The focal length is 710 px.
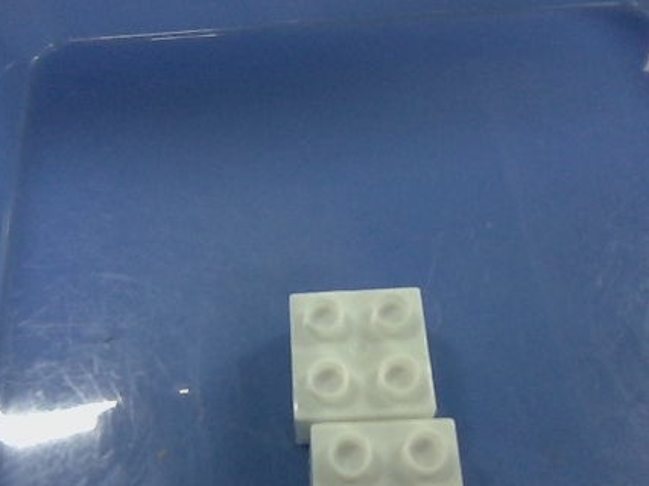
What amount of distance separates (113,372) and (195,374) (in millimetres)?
20

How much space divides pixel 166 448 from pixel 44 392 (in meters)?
0.03

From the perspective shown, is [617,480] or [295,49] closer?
[617,480]

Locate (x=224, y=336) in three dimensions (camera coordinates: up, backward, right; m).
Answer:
(-0.024, -0.182, -0.026)

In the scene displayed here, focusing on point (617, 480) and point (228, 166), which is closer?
point (617, 480)

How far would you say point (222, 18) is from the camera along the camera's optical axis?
240 mm

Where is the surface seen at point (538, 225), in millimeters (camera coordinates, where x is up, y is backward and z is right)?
(5, -203, 62)

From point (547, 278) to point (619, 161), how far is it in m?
0.05

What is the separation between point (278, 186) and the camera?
0.685ft

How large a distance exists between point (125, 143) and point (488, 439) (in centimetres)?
13.5

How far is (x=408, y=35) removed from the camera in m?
0.24

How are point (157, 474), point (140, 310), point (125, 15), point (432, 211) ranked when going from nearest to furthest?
point (157, 474) → point (140, 310) → point (432, 211) → point (125, 15)

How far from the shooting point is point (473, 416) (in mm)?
172

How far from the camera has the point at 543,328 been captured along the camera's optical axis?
185 millimetres

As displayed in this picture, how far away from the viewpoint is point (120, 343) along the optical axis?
18.0cm

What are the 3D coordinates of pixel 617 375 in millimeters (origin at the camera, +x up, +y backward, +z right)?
(-34, -178, 75)

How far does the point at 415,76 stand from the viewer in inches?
9.23

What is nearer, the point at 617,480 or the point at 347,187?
the point at 617,480

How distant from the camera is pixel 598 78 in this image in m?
0.23

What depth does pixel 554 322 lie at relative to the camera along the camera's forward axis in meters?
0.19

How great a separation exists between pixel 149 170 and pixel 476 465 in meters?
0.12

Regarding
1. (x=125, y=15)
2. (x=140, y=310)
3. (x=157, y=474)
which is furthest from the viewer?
(x=125, y=15)

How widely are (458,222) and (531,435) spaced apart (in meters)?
0.06
